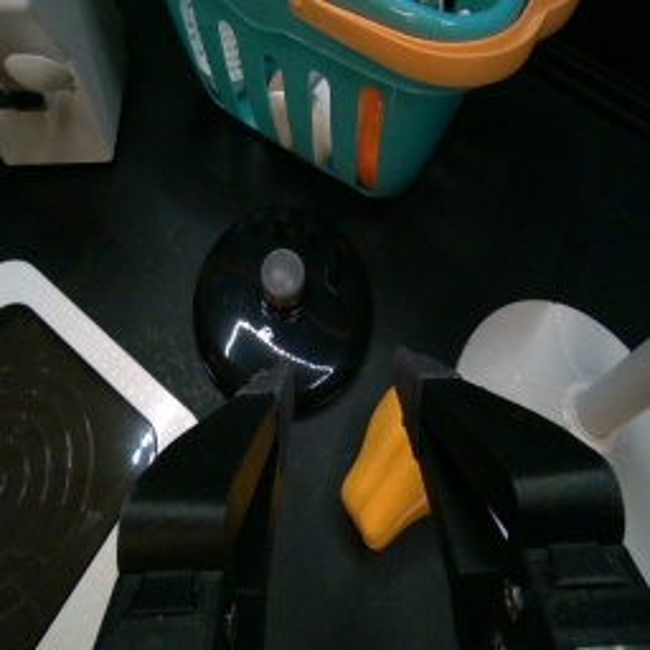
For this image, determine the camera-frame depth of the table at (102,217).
About 0.288 m from the camera.
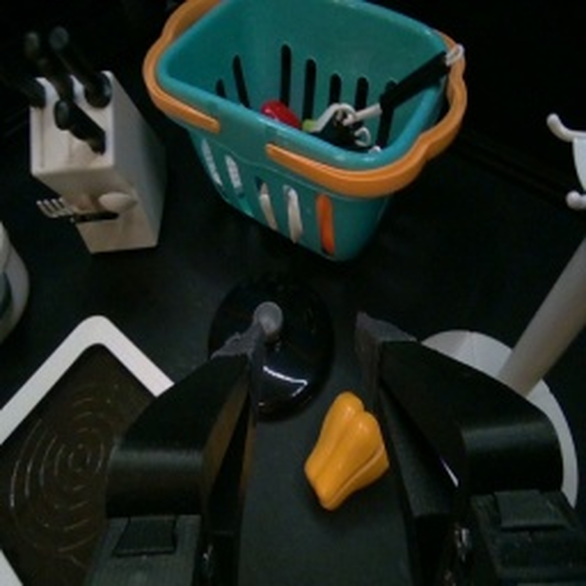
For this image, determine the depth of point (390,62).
About 0.361 m from the camera.
